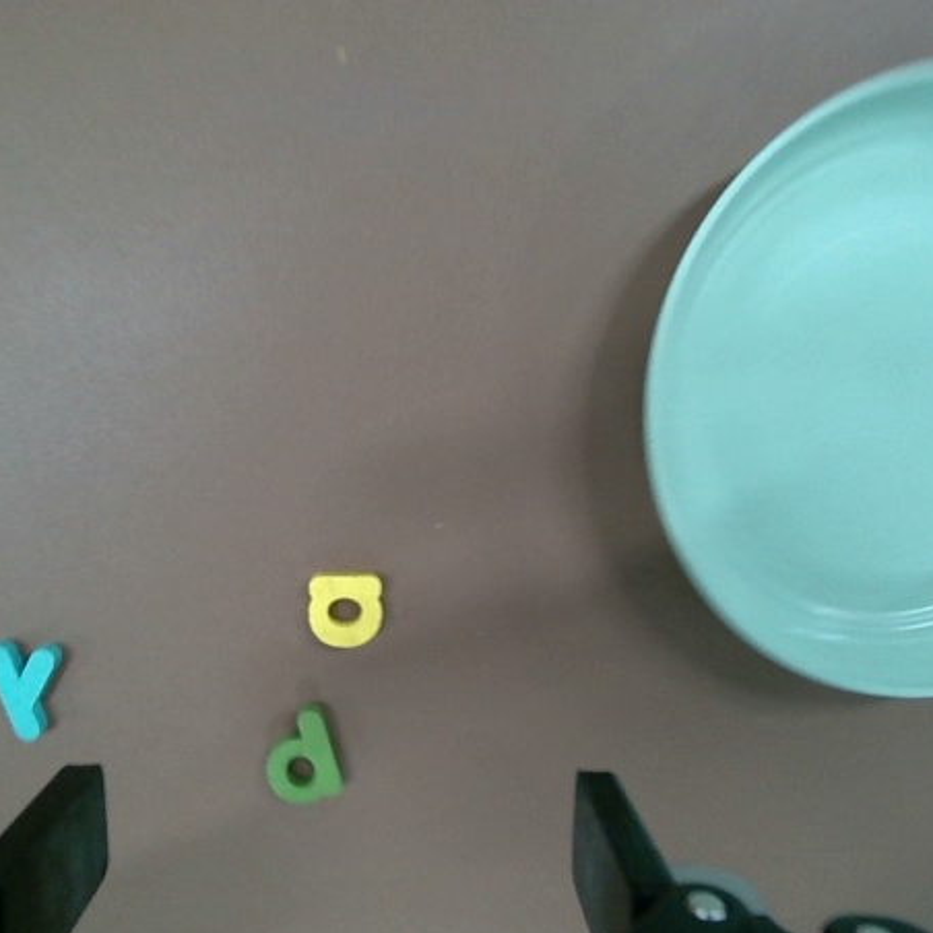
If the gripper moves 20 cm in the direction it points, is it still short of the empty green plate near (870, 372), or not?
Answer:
No
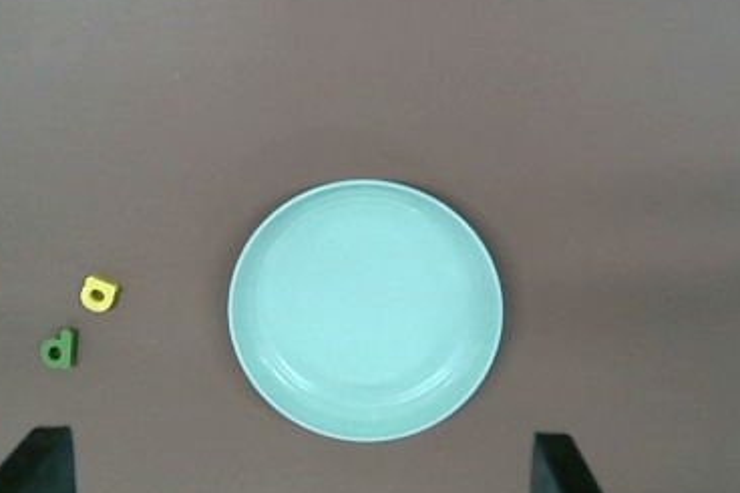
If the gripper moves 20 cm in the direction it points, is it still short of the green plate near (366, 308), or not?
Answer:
Yes
